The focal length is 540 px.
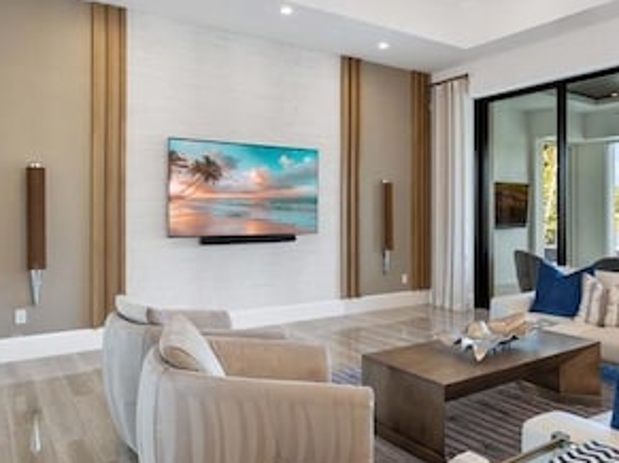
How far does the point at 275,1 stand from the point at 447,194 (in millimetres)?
3365

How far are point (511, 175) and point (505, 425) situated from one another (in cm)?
425

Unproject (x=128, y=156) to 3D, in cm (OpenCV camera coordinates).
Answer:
(-166, -72, 512)

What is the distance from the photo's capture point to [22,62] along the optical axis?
4617 millimetres

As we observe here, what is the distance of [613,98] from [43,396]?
5.81 m

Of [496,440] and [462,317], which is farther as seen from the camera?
[462,317]

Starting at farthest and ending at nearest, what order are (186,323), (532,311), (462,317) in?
(462,317)
(532,311)
(186,323)

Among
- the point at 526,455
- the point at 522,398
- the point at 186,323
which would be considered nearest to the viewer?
the point at 526,455

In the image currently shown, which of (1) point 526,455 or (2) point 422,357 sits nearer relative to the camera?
(1) point 526,455

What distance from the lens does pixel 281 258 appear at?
603 centimetres

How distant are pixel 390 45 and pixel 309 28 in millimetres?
1020

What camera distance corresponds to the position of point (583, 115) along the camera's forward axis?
5655 millimetres

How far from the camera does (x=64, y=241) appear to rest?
485 cm

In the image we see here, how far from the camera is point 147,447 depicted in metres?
2.11

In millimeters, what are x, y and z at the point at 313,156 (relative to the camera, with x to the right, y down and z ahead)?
(77, -865, 6011)

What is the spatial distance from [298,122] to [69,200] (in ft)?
8.17

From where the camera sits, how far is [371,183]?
6.65 meters

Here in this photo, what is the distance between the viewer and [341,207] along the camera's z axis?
21.0 ft

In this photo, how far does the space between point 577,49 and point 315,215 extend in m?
3.27

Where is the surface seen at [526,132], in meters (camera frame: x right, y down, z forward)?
(2.71, -1.24, 6.39)

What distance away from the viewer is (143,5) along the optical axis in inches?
193

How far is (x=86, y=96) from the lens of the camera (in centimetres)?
486
